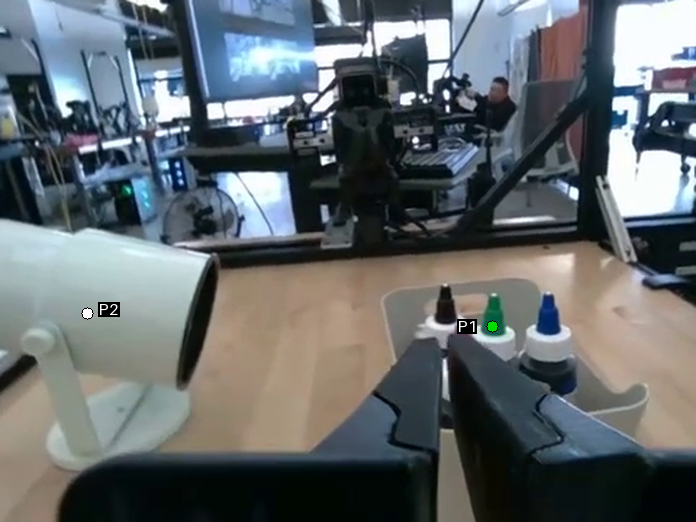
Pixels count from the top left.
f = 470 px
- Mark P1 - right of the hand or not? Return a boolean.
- True
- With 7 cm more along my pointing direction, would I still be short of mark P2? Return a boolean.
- True
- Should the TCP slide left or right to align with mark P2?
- It's left for mark P2.
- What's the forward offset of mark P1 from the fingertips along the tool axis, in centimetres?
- Mark P1 is 16.9 cm ahead.
